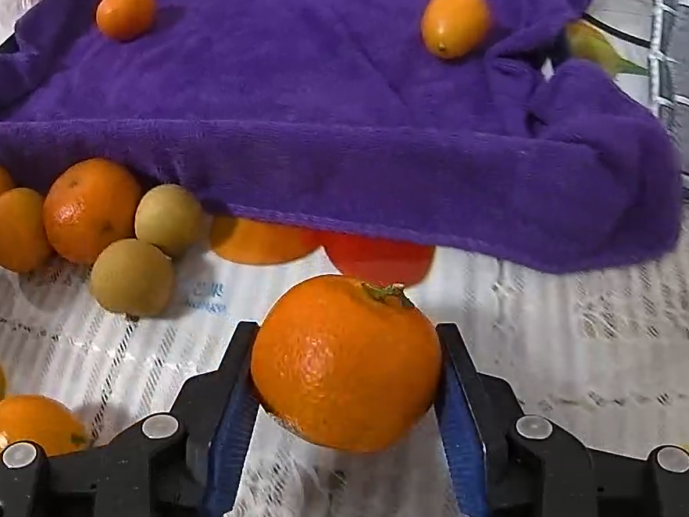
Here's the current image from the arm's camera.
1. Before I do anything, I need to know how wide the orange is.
I'd estimate 3.9cm.
